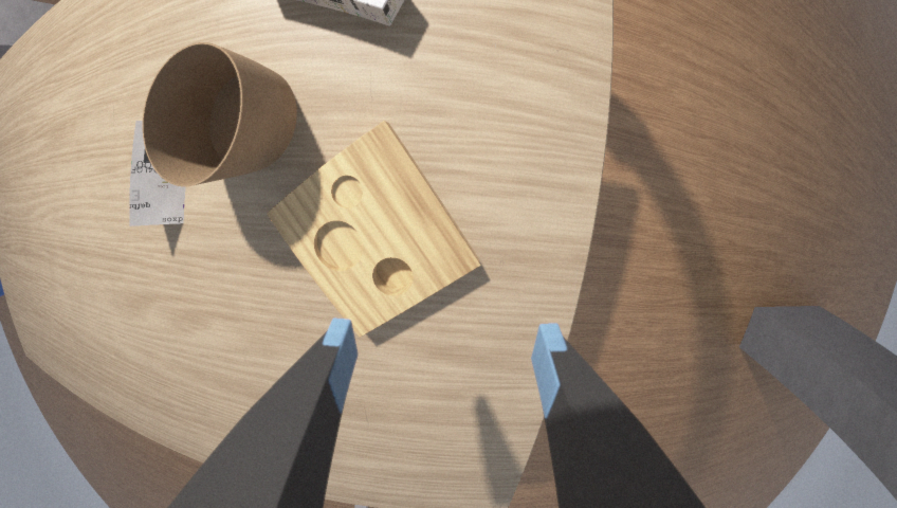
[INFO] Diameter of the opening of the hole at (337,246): 3.9 cm
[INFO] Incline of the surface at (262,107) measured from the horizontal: 89°
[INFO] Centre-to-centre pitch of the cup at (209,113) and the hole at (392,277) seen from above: 17.7 cm
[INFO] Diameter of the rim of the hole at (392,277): 3.1 cm
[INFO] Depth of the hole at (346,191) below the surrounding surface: 0.5 cm
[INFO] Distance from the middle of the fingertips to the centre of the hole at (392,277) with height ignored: 4.3 cm
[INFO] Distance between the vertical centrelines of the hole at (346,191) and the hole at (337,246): 4.2 cm
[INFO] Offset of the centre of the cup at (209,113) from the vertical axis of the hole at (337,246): 13.2 cm
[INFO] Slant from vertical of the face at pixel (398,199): 90°
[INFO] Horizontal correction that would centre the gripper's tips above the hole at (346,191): 8.5 cm
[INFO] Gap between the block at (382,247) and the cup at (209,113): 3.1 cm
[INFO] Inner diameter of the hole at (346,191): 2.4 cm
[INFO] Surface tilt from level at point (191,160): 89°
